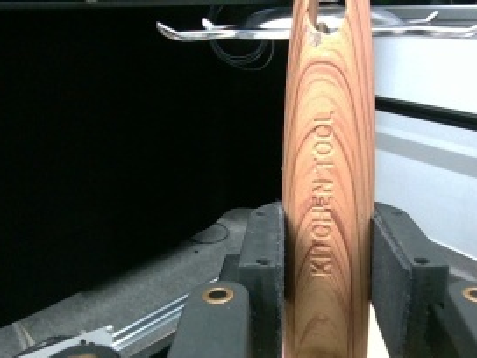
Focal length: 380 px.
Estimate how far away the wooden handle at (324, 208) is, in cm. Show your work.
Real size ≈ 2.2 cm
Edge pixels: (284, 208), (372, 208)
Apparent size = 372 - 284 = 88 px
Distance from the camera = focal length * real size / apparent size = 380 * 2.2 / 88 = 9.5 cm
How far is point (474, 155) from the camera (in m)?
1.358
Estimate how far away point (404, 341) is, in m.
0.079
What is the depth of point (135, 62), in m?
1.236
